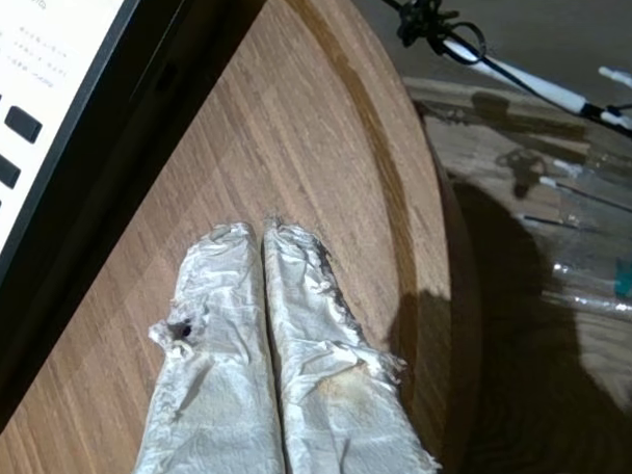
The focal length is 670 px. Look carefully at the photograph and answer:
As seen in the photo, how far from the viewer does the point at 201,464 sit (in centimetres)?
7.4

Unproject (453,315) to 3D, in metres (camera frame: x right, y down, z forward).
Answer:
(0.041, 0.025, 0.218)

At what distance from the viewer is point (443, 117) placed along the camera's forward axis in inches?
32.72

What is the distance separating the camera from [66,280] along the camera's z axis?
24.9 cm

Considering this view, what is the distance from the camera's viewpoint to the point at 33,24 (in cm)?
22.2

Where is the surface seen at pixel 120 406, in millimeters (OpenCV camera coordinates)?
(-76, 66, 248)

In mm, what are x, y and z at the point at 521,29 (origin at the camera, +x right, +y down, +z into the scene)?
(156, -161, 574)

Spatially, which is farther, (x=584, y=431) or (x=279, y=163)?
(x=584, y=431)

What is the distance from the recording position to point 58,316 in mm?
262

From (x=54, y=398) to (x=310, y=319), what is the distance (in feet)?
0.647

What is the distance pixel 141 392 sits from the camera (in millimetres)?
246

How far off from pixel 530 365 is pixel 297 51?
2.005ft

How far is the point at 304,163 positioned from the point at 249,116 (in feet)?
0.094

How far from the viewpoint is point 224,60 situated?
0.256m

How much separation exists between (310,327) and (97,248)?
0.612 ft

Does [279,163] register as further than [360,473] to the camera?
Yes

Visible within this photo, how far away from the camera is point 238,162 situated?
250 millimetres

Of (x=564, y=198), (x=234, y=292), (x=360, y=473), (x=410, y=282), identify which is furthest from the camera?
(x=564, y=198)

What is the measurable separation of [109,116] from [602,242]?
0.597 meters

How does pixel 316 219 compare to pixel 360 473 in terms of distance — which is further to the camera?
pixel 316 219

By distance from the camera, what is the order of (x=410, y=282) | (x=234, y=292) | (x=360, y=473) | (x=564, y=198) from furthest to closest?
(x=564, y=198)
(x=410, y=282)
(x=234, y=292)
(x=360, y=473)

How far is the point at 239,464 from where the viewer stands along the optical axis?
0.245ft
